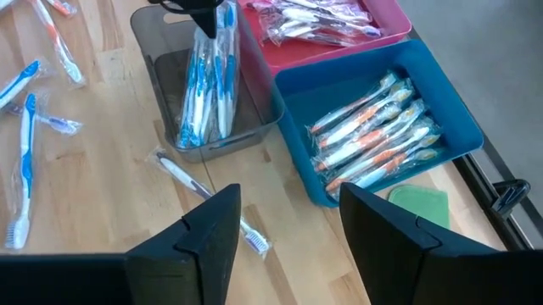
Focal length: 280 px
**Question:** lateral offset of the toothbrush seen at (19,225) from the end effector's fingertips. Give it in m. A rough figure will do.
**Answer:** left: 0.29 m

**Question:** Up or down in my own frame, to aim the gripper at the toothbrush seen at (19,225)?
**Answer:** down

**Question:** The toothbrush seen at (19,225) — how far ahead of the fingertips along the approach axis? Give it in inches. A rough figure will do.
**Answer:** 6 in

